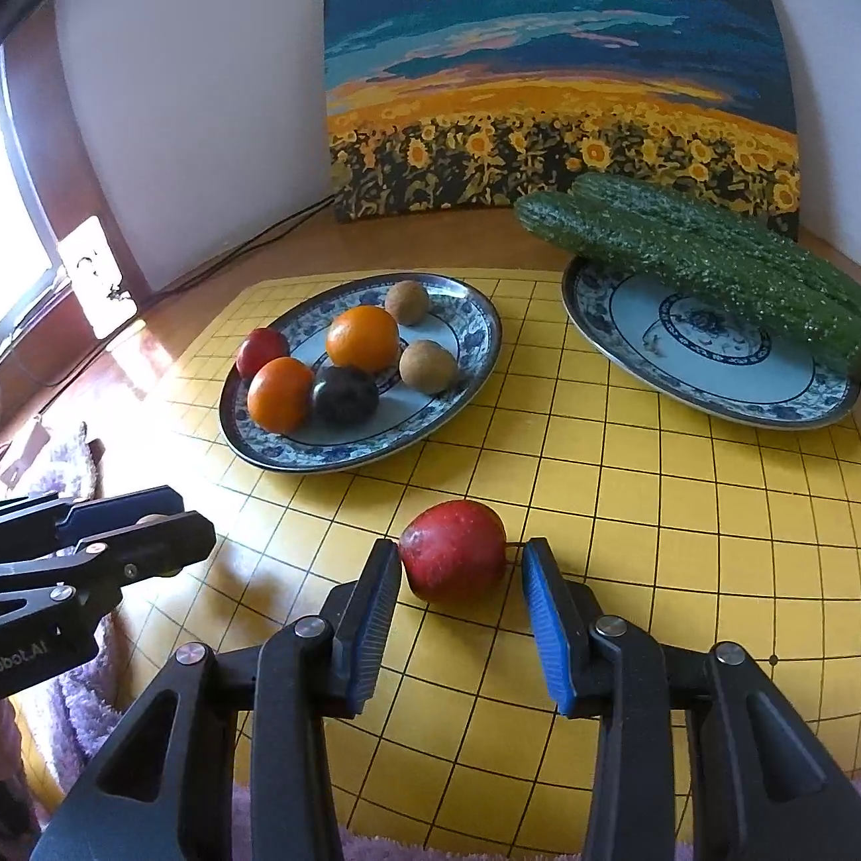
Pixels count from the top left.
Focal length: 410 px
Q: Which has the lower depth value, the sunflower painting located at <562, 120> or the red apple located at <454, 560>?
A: The red apple
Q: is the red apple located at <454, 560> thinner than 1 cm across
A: No
